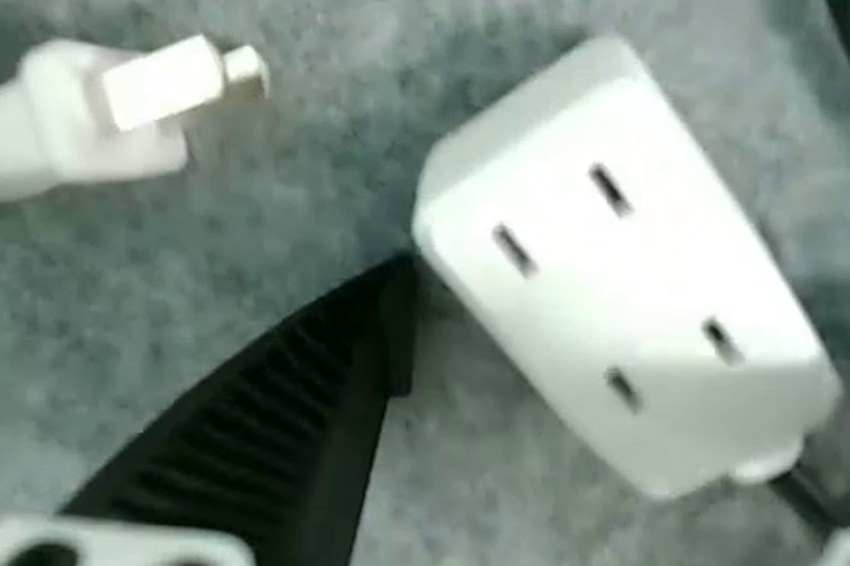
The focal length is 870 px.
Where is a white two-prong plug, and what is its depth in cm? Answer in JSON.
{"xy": [126, 105], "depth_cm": 9.4}
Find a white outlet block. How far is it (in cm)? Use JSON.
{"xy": [626, 273], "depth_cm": 8.9}
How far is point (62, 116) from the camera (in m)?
0.090
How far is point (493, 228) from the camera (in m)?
0.088
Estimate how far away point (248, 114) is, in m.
0.104
